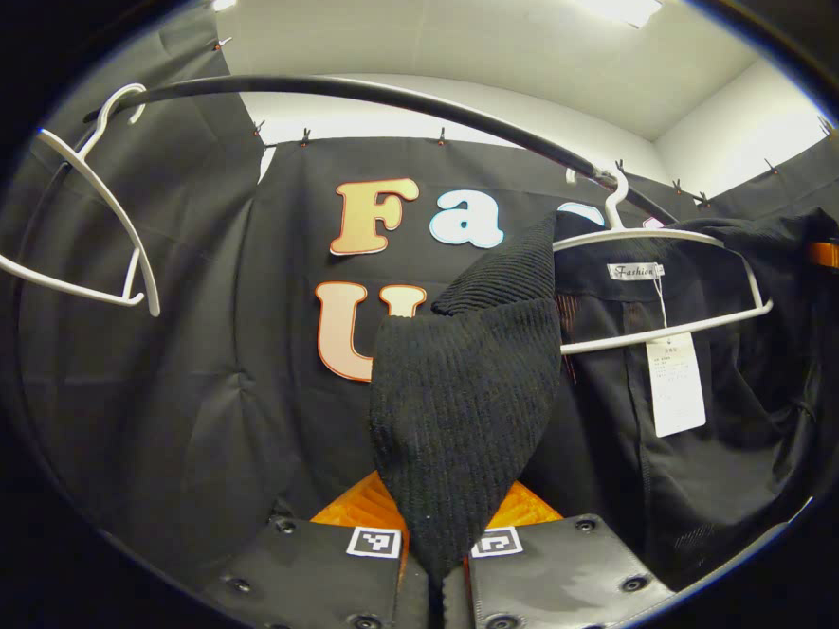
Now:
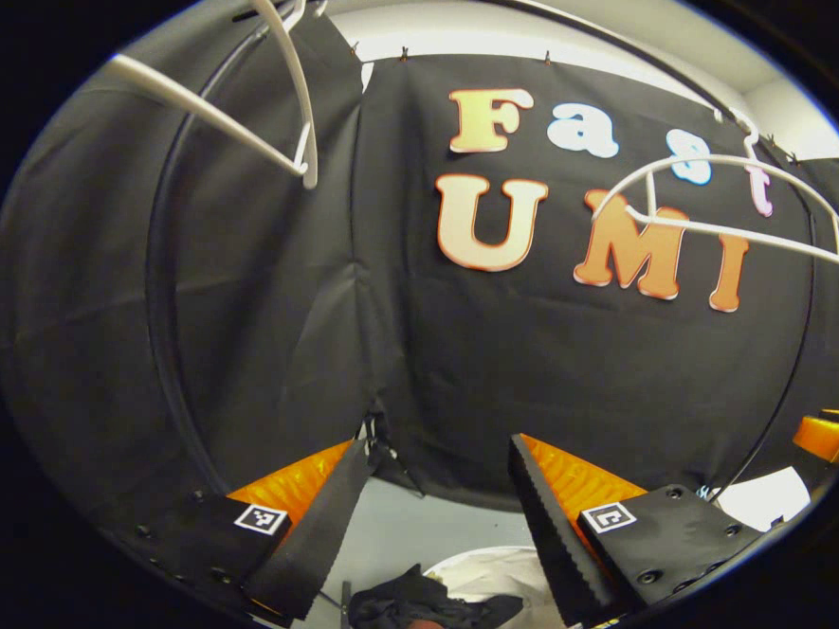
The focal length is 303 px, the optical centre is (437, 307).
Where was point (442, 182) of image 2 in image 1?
[321, 290]
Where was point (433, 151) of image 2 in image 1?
[315, 254]
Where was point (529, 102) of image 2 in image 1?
[414, 193]
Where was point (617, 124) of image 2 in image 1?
[504, 208]
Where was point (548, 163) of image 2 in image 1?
[428, 261]
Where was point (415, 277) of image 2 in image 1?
[301, 387]
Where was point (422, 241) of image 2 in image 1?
[306, 351]
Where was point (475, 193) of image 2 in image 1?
[353, 302]
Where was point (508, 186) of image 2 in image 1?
[386, 292]
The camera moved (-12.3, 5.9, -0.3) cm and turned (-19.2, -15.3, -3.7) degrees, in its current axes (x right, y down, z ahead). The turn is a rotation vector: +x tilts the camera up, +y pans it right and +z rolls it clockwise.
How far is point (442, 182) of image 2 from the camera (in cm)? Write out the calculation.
Same point in image 1: (321, 290)
Lens distortion: too large to triangulate
Estimated depth ≈ 91.7 cm
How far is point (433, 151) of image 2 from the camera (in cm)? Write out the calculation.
Same point in image 1: (315, 254)
Lens distortion: too large to triangulate
Estimated depth ≈ 91.2 cm
